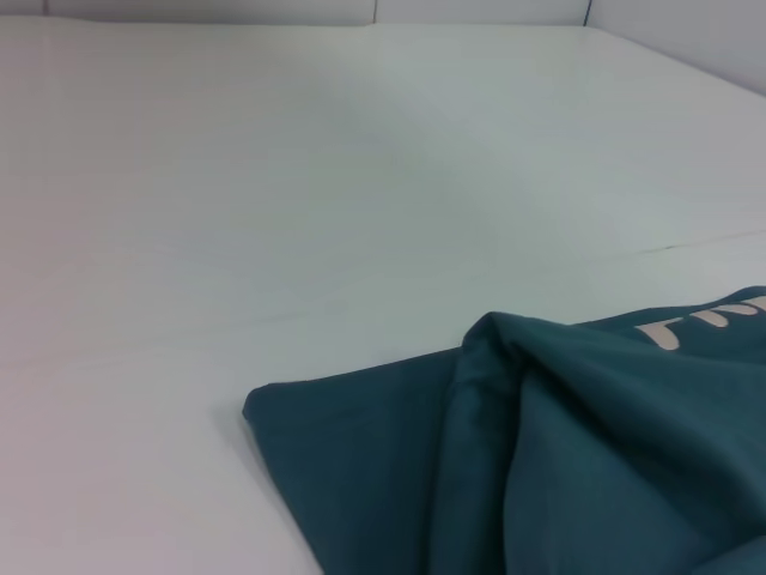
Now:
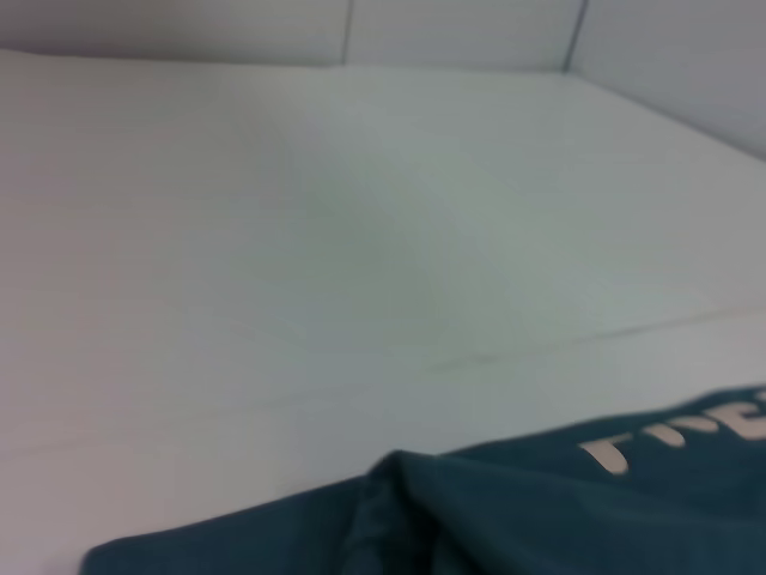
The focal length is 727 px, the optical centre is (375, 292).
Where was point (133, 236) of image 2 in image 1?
[218, 170]
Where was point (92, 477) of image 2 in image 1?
[232, 348]
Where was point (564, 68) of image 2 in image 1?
[583, 23]
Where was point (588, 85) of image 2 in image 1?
[607, 39]
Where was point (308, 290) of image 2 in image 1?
[379, 212]
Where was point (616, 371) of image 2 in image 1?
[660, 273]
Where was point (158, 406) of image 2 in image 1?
[272, 298]
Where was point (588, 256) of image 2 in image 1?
[624, 184]
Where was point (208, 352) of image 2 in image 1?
[304, 259]
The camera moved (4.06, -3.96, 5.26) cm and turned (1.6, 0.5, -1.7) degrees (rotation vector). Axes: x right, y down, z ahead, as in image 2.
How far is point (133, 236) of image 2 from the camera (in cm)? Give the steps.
In image 1: (218, 170)
Lens distortion: small
Without the rotation = (218, 170) rotated by (-1.6, -0.5, 1.7) degrees = (215, 186)
Disparity in x = 215 − 133 = 82 px
Pixels from centre = 215 − 375 = -160 px
Depth = (focal length × move right − pixels from centre × move ahead) / disparity = (727 × 4.06 − (-160) × 5.26) / 82 = (2951.62 − (-841.6)) / 82 = 3793.22 / 82 = 46.3 cm
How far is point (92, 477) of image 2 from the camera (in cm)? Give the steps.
In image 1: (232, 348)
Lens distortion: small
Without the rotation = (232, 348) rotated by (-1.6, -0.5, 1.7) degrees = (223, 364)
Disparity in x = 223 − 92 = 131 px
Pixels from centre = 223 − 375 = -152 px
Depth = (focal length × move right − pixels from centre × move ahead) / disparity = (727 × 4.06 − (-152) × 5.26) / 131 = (2951.62 − (-799.52)) / 131 = 3751.14 / 131 = 28.6 cm
